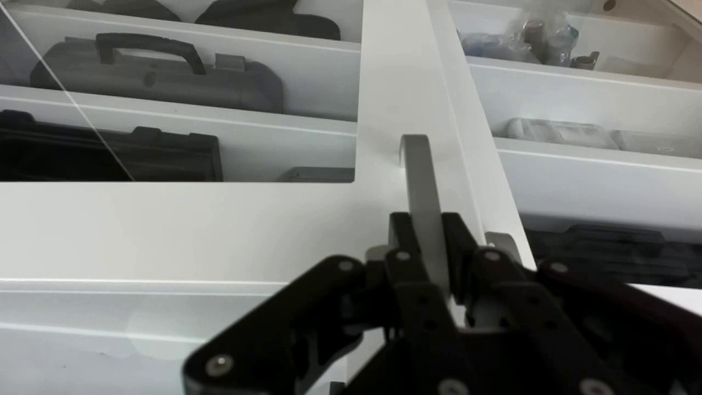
> Is pixel (488, 104) or pixel (139, 223) the nearer one?
pixel (139, 223)
> What is the distance between the camera and pixel (478, 341) (centimeters)? Roughly is fine. Digits only.
9
> I'm trying to figure out if pixel (270, 269) or pixel (89, 133) is closer to the camera. Which?
pixel (270, 269)
> Depth reading at pixel (389, 22) (centimeters)? Roughly is fine. Digits only.
36
> From pixel (478, 341), how far is pixel (389, 22) (centimeters)? Roughly is fine. Digits only.
33
